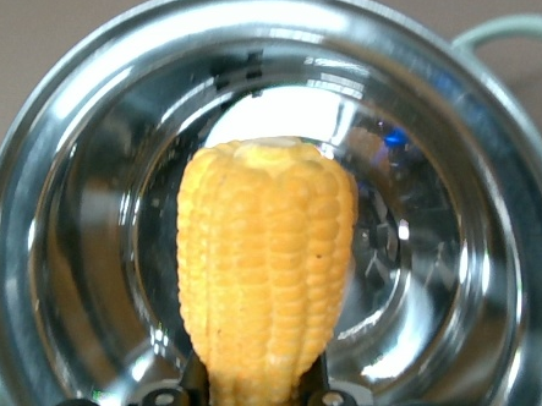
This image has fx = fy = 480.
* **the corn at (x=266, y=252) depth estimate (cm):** 12
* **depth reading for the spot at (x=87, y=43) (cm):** 18
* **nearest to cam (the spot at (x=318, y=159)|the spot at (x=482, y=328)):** spot at (x=318, y=159)
